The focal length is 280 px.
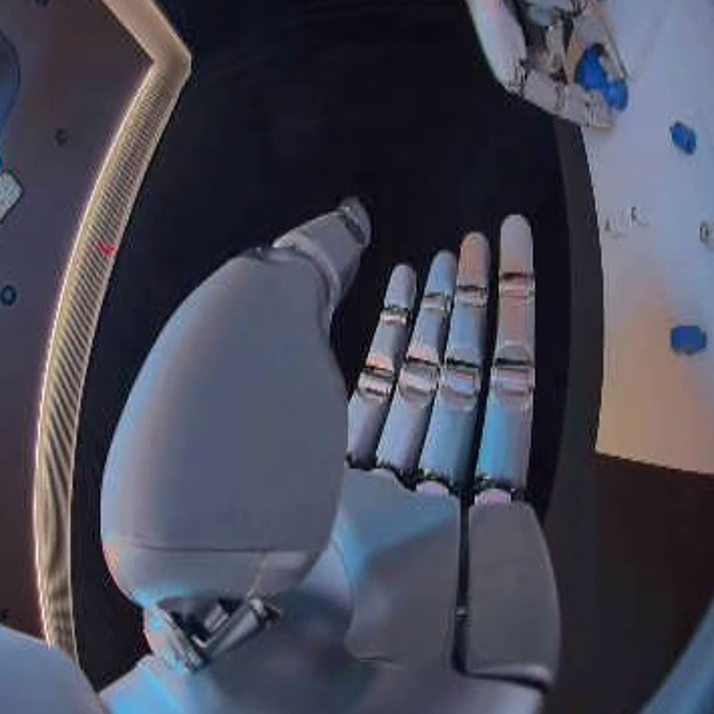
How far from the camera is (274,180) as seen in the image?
669 millimetres

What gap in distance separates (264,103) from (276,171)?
0.989ft

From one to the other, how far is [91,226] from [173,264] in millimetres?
587

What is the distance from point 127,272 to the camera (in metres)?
0.809

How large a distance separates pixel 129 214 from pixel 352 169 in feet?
3.512

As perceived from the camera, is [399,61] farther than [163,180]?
No

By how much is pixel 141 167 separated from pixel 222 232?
77.6cm

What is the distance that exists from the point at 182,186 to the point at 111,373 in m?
0.642

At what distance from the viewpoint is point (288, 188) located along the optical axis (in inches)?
25.67

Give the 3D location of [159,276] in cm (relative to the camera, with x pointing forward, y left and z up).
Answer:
(74.4, 66.3, 20.3)

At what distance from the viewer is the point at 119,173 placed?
2.677ft

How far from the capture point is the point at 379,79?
61.7cm

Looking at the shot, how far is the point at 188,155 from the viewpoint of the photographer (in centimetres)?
80.9

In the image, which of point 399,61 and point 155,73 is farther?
point 155,73

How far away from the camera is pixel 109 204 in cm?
80.4

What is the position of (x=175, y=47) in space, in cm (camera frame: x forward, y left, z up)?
(89.6, 100.8, 141.6)

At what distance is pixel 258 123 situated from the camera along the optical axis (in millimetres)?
724

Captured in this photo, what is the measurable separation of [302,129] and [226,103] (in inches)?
18.31

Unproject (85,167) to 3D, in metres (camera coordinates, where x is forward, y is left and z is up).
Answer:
(0.673, 1.183, 0.631)

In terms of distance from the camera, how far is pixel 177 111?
0.912m
